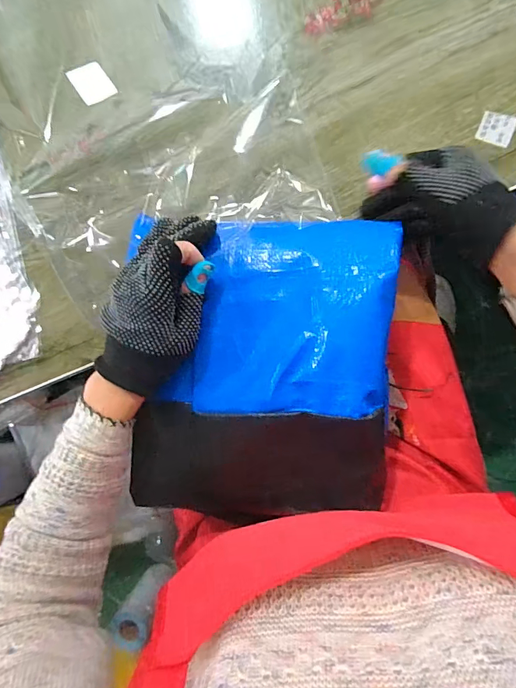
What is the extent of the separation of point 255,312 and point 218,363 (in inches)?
2.10

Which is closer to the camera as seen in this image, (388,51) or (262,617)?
(262,617)

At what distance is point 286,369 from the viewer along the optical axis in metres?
0.339

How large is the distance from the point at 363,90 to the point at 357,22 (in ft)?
0.210

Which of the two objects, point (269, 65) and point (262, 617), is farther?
point (269, 65)

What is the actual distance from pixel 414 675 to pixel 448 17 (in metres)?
0.500

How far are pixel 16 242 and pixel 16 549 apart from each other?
1.038 ft

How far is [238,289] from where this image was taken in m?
0.357

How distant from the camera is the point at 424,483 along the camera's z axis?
41.7 centimetres

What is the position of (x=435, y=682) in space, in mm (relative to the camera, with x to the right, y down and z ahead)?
(76, 146, 178)

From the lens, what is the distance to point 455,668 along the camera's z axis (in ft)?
0.598

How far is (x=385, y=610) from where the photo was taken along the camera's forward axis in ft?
0.724

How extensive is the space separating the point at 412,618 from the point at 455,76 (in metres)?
0.439

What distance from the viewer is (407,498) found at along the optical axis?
15.18 inches

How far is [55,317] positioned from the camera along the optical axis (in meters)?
0.451

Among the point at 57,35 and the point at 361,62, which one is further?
the point at 57,35

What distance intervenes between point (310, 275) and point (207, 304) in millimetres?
90

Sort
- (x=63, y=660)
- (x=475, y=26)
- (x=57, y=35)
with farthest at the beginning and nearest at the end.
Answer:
(x=57, y=35) → (x=475, y=26) → (x=63, y=660)

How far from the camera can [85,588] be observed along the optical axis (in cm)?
34.0

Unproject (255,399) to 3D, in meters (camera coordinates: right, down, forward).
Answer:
(-0.002, 0.046, 0.344)

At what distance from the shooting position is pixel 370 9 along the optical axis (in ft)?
1.308

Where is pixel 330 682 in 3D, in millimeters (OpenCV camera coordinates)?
(33, 152, 185)

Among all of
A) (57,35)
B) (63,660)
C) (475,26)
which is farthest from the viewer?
(57,35)
